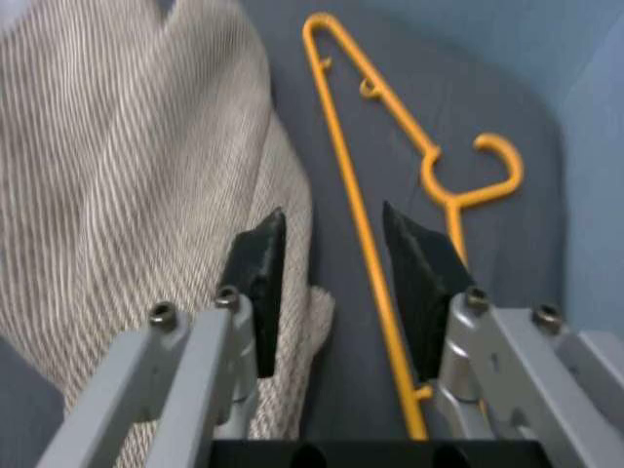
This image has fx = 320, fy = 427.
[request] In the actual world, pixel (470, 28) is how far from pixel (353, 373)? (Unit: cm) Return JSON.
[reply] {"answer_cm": 43.0}
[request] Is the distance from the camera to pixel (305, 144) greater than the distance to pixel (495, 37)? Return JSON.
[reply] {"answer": false}
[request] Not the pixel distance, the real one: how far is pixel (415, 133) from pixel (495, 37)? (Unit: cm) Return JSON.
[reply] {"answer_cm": 22.8}
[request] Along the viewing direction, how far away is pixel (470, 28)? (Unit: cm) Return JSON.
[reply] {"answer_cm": 47.0}
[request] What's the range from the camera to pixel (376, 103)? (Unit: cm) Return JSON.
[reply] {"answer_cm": 37.9}
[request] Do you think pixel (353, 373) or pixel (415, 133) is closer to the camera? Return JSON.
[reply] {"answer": "pixel (353, 373)"}
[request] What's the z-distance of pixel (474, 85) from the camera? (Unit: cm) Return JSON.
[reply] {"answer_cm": 42.5}
